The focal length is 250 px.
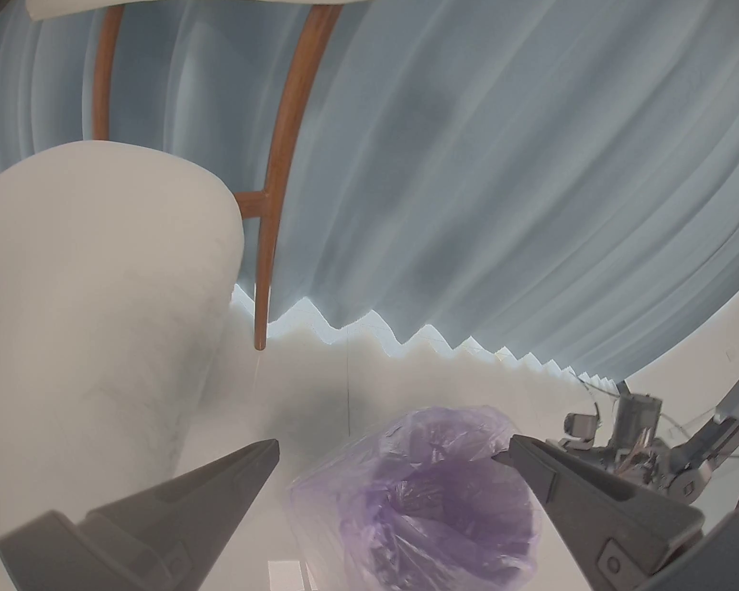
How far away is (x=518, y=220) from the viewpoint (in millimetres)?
408

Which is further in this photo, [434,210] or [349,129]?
[434,210]

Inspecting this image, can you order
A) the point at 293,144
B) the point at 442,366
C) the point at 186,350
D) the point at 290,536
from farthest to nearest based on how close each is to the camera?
the point at 442,366 → the point at 290,536 → the point at 293,144 → the point at 186,350

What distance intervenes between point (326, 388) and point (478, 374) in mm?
546

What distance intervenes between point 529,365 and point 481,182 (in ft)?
3.005

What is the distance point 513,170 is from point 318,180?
0.349 meters

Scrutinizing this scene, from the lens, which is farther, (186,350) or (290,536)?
(290,536)

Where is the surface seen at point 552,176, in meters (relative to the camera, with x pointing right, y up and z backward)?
(0.315, 0.219, -0.349)

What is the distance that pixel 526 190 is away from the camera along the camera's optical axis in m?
0.385

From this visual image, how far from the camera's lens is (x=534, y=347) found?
0.852 metres

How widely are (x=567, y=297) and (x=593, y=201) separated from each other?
0.326 metres

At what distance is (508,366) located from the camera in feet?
2.940

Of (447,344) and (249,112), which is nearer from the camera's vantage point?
(249,112)

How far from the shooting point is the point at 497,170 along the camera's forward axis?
16.22 inches

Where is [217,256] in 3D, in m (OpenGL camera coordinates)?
(-0.104, 0.028, -0.157)

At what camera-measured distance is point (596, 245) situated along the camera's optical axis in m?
0.512

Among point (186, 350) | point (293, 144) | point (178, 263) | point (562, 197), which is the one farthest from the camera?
point (562, 197)

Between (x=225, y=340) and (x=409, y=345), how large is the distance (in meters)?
0.515

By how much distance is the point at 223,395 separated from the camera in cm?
45.2

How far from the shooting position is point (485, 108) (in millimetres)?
329

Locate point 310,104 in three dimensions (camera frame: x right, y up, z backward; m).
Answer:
(-0.076, 0.235, -0.262)

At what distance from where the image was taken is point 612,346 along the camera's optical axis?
2.949 feet

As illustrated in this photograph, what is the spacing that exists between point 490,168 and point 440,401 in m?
0.607
